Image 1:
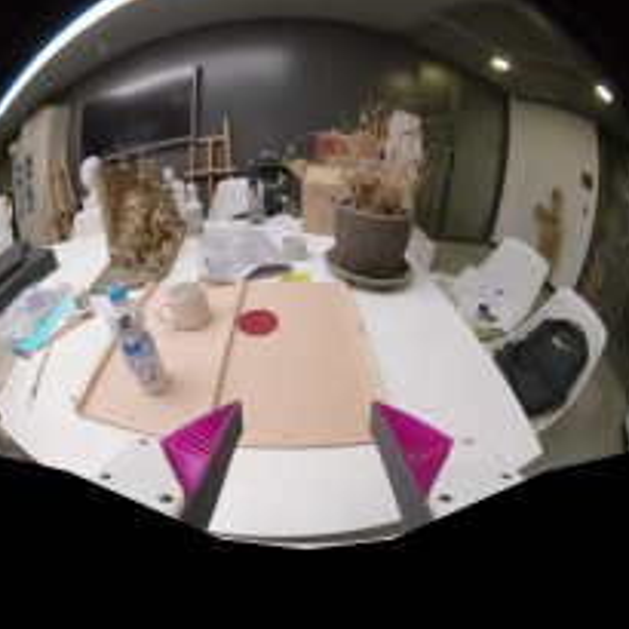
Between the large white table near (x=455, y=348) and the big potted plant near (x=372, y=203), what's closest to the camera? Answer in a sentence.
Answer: It looks like the large white table is nearer.
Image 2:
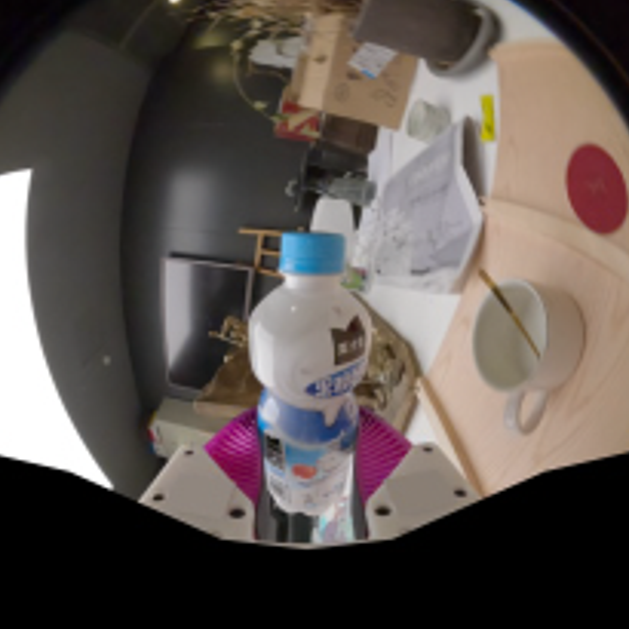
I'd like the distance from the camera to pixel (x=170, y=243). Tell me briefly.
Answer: About 2248mm.
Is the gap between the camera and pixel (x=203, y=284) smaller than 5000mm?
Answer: yes
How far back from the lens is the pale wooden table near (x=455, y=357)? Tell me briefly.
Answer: Around 318mm.
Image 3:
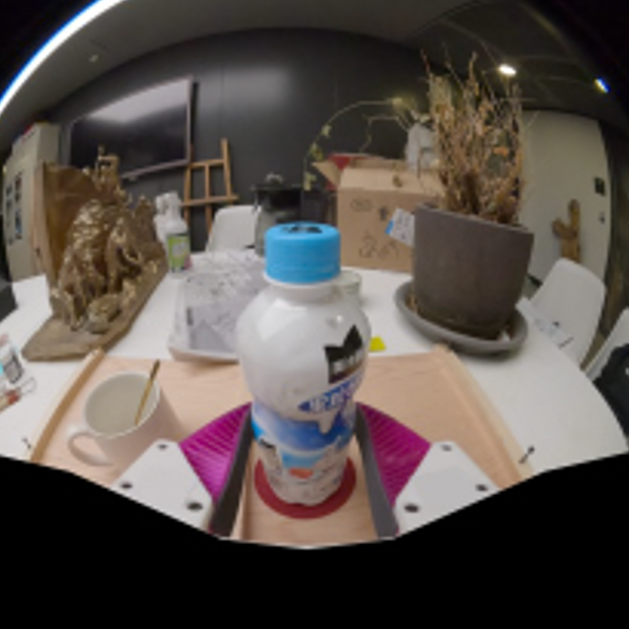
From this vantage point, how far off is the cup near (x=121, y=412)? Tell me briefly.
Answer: 204mm, roughly.
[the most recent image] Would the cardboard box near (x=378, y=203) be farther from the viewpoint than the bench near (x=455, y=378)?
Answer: yes
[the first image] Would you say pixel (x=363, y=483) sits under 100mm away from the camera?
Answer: no
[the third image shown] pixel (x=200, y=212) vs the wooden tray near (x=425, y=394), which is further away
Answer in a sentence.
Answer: The more distant is pixel (x=200, y=212).
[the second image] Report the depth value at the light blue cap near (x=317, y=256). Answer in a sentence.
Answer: The camera is 94mm from the light blue cap near (x=317, y=256).
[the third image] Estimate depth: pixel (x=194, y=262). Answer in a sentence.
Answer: I'd say 714mm.
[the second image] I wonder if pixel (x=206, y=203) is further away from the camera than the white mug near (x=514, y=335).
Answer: yes
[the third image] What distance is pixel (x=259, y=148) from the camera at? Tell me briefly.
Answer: Maybe 1943mm.
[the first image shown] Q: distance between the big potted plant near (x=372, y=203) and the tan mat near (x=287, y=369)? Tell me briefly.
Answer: Roughly 477mm.
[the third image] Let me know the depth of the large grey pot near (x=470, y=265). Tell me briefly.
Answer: Approximately 321mm.
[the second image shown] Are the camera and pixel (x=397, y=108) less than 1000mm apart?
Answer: yes
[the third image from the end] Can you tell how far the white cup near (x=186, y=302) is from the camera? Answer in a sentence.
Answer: The depth is 499mm.
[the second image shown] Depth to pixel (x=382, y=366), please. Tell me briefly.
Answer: Looks like 415mm.
